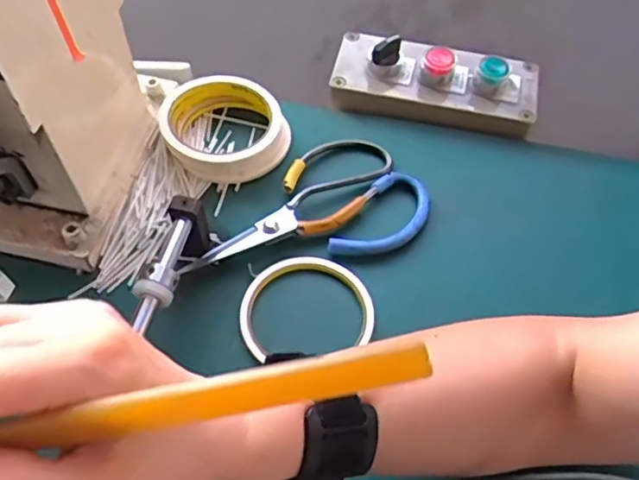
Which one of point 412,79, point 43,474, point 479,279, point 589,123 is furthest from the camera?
point 589,123

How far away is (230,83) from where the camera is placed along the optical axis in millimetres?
500

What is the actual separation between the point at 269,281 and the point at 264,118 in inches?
6.06

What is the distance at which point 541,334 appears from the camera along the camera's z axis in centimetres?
32.2

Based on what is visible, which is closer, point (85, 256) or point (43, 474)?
point (43, 474)

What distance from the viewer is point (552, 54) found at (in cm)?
86.7

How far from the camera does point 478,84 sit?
1.694 feet

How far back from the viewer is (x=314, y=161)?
0.502 meters

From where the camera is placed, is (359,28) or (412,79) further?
(359,28)

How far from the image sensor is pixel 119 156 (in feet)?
1.518

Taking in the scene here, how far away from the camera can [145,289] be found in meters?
0.363

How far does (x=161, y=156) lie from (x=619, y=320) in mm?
341

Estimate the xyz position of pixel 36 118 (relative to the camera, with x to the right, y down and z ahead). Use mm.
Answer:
(-163, -70, 349)

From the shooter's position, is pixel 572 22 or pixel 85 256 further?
pixel 572 22

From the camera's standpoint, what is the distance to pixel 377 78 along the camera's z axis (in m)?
0.531

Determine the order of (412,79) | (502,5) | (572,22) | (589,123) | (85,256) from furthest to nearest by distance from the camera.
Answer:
1. (589,123)
2. (502,5)
3. (572,22)
4. (412,79)
5. (85,256)

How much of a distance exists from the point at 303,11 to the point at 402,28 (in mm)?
226

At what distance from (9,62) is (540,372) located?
12.31 inches

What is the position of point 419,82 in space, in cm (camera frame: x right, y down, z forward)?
(8.6, -13.6, 52.4)

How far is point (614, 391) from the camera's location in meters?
0.289

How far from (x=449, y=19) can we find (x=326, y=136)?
2.144 feet

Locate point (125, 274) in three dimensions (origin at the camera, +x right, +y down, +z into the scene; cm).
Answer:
(-13.6, 2.5, 42.6)

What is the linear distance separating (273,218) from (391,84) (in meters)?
0.176
